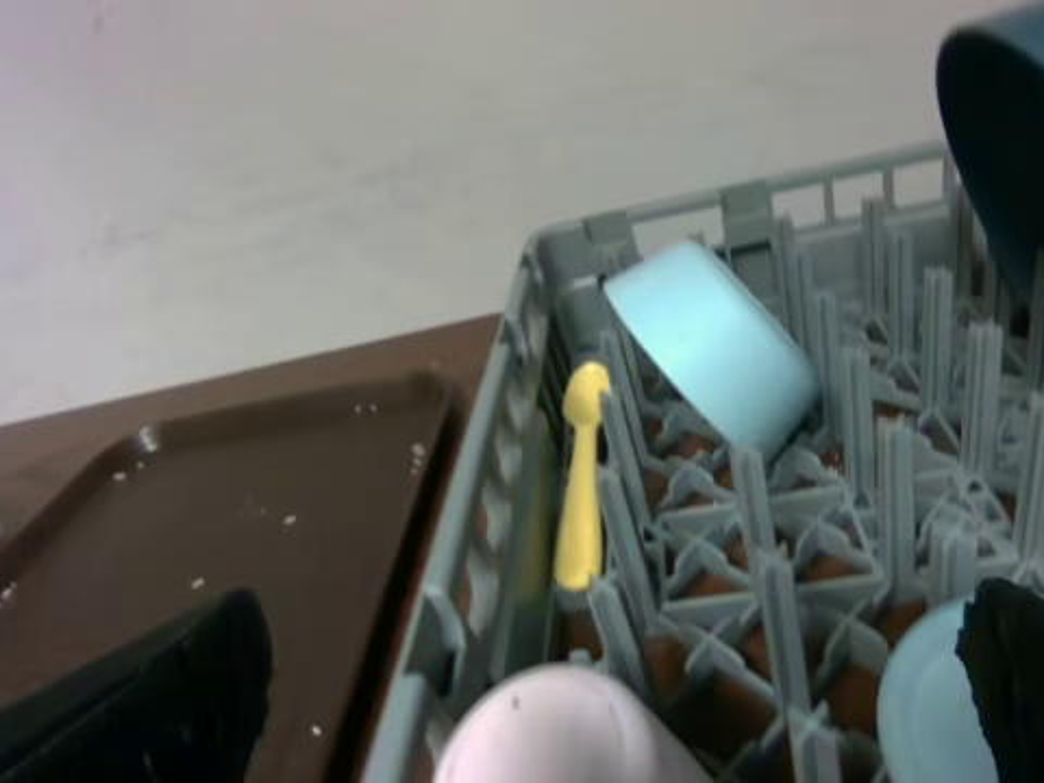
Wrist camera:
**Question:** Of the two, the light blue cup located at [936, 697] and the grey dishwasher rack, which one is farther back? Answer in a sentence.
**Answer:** The grey dishwasher rack is further away.

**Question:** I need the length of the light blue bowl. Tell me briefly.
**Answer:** Approximately 0.107 m.

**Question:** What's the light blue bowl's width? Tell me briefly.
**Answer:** Maybe 0.053 m.

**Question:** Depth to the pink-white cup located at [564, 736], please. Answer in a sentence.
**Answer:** Its depth is about 0.167 m.

